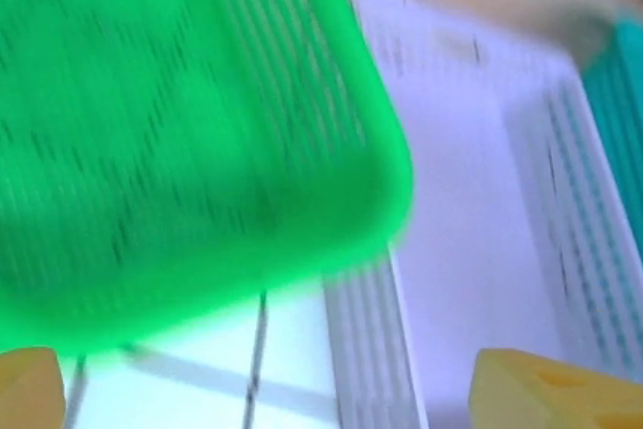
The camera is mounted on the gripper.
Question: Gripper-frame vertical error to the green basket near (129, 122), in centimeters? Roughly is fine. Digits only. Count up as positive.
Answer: -7

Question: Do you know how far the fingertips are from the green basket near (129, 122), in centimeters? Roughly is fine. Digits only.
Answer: 30

